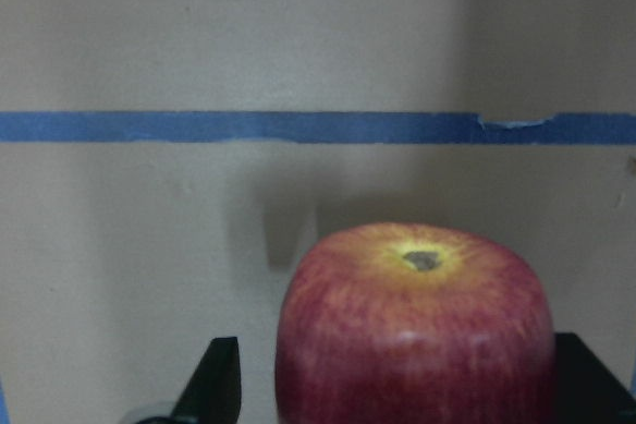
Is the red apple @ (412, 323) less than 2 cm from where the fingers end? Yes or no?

no

